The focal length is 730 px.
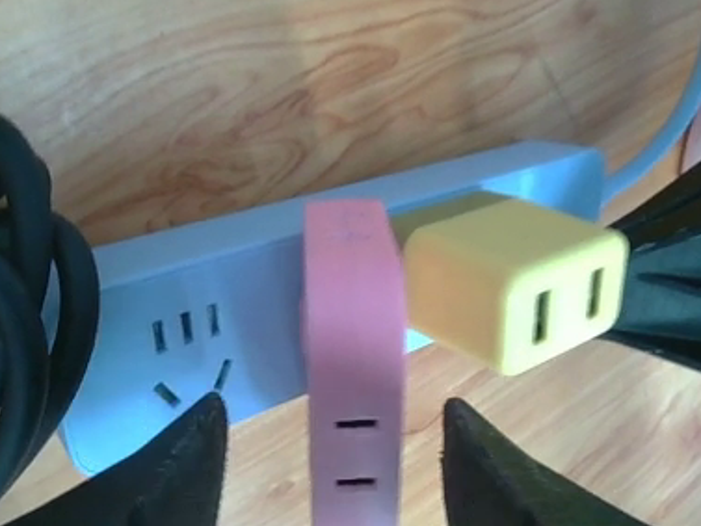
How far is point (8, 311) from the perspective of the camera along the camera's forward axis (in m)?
0.117

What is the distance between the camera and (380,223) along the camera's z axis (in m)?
0.141

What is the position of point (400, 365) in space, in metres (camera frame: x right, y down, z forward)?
(0.008, 0.017, 0.123)

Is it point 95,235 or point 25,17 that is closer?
point 25,17

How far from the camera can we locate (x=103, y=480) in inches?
3.73

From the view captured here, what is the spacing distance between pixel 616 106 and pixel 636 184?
0.127ft

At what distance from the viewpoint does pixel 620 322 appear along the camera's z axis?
0.679 ft

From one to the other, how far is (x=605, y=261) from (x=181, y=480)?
10.4cm

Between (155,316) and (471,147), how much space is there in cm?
12.1

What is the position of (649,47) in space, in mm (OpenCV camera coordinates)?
(108, -78, 268)

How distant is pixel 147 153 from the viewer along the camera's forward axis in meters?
0.166

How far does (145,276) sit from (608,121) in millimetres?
189

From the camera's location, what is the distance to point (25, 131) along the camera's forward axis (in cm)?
14.9

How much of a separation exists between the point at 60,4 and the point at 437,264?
0.307 ft

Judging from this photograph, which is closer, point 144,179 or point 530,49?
point 144,179

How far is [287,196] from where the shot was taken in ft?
0.632

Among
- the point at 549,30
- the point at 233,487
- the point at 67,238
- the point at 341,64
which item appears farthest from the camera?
the point at 549,30

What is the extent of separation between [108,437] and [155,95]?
0.248ft

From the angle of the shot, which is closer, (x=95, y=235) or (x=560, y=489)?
(x=560, y=489)

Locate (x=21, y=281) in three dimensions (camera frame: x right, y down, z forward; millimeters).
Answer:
(-55, 3, 119)

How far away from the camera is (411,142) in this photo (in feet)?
0.699

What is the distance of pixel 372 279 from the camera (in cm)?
12.2

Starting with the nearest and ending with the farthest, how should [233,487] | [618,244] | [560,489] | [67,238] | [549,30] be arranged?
[560,489] < [67,238] < [618,244] < [233,487] < [549,30]
